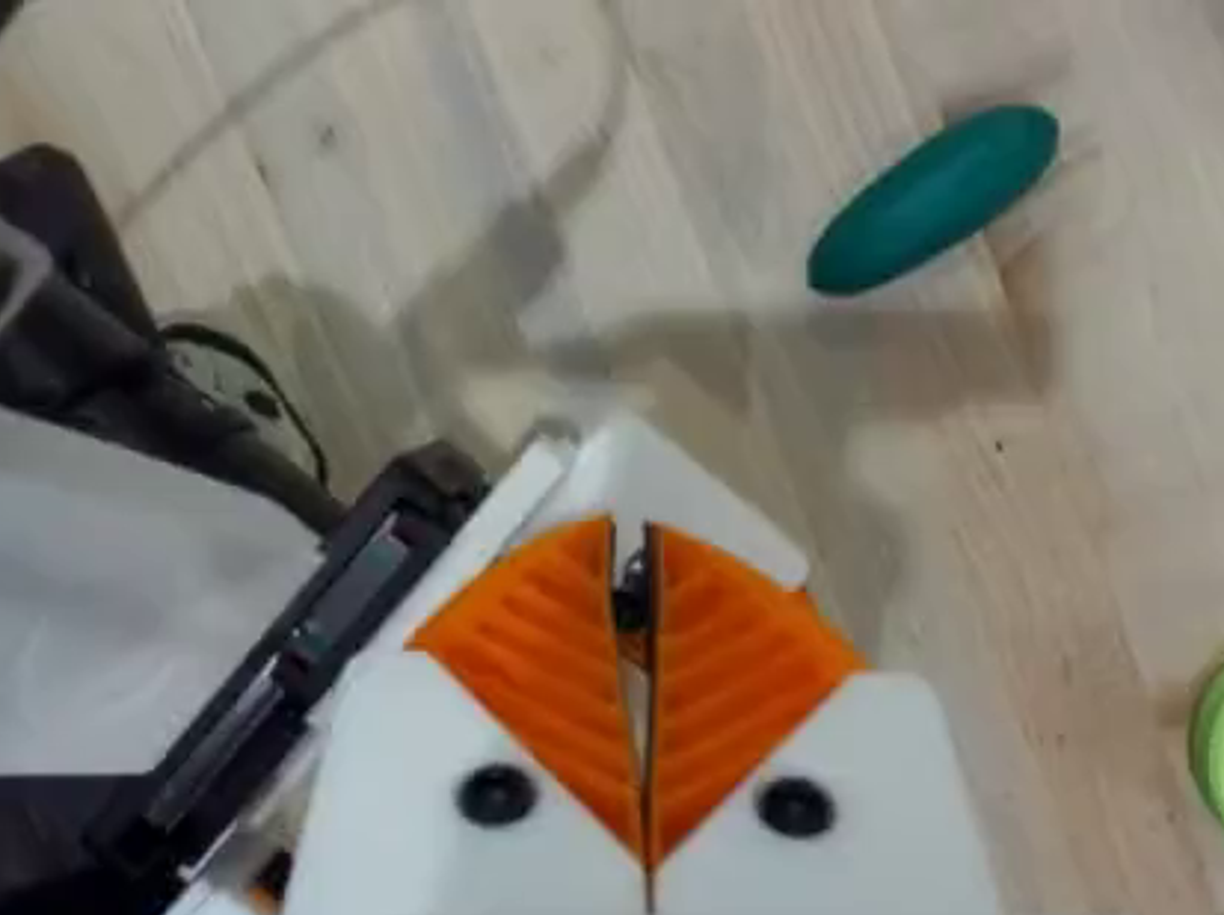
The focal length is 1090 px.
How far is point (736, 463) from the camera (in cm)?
39.5
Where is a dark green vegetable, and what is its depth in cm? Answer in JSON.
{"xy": [938, 202], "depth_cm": 34.7}
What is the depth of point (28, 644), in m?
0.17
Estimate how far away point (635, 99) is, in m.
0.38
